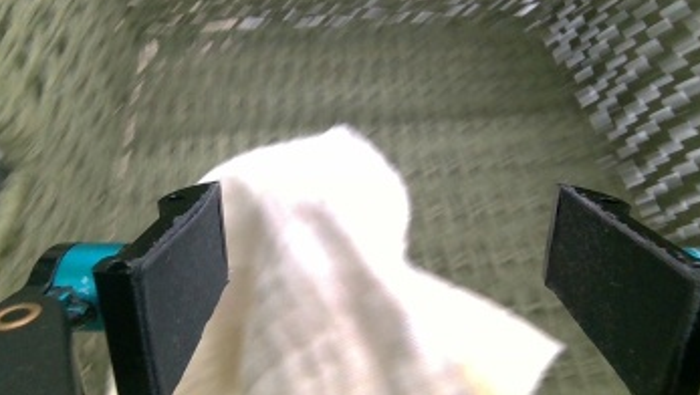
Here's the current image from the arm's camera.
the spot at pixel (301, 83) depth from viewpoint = 9.6 inches.
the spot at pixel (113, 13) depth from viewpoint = 8.5 inches.
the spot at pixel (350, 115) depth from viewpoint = 9.2 inches.
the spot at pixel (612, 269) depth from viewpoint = 3.1 inches.
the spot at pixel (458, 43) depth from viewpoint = 10.6 inches.
